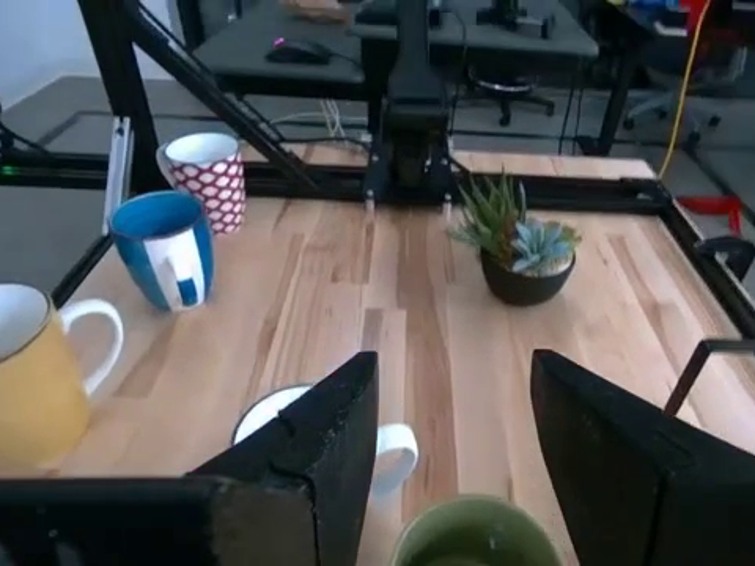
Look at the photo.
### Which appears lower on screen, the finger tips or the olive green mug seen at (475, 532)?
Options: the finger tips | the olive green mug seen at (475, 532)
the olive green mug seen at (475, 532)

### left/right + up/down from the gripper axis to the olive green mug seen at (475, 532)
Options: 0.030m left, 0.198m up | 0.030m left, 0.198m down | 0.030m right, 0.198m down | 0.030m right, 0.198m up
0.030m right, 0.198m down

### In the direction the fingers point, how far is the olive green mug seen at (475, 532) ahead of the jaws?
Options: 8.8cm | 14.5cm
14.5cm

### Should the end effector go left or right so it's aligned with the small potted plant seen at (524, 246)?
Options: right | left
right

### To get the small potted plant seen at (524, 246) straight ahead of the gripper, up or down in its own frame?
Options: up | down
down

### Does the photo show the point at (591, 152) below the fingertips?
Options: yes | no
no

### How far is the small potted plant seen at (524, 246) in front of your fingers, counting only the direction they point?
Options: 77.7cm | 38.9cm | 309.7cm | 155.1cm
38.9cm

